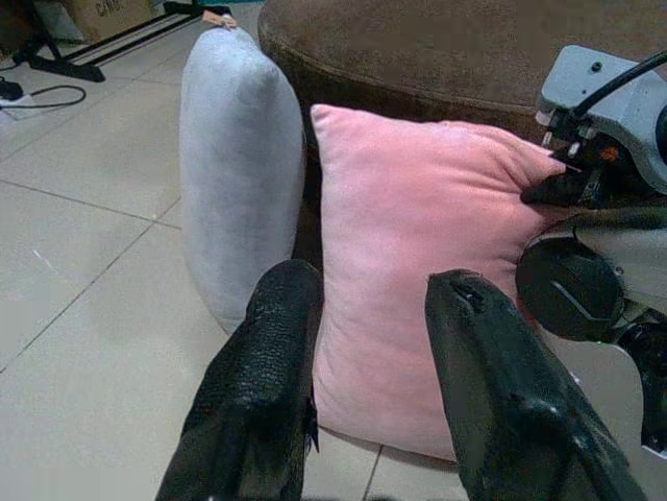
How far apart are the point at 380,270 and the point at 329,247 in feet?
0.256

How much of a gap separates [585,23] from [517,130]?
106mm

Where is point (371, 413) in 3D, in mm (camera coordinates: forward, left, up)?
(494, -36, -190)

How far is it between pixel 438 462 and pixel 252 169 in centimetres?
42.9

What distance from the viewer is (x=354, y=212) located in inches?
17.04

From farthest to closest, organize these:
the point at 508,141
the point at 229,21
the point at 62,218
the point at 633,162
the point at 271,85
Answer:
the point at 62,218
the point at 229,21
the point at 271,85
the point at 508,141
the point at 633,162

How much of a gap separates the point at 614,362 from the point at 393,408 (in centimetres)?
22.2

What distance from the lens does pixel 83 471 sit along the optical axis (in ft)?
1.860

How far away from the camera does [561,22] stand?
396mm

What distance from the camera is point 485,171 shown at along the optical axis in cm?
37.1

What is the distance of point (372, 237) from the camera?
426 millimetres

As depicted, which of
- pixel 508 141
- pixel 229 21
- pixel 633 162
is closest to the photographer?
pixel 633 162

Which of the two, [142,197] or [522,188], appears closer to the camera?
[522,188]

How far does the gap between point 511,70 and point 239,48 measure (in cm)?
29.6

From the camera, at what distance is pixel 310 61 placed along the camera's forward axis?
515 millimetres

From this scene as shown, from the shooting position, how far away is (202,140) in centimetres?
52.3

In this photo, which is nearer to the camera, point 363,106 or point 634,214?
point 634,214

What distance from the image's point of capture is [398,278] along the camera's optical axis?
41.9 centimetres

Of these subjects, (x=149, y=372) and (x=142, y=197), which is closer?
(x=149, y=372)

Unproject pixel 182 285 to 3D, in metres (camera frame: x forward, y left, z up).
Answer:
(0.789, 0.292, -0.067)

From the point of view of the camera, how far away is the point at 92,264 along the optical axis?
2.771ft

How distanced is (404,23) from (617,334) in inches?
14.23

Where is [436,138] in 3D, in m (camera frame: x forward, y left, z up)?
(0.397, -0.089, 0.103)
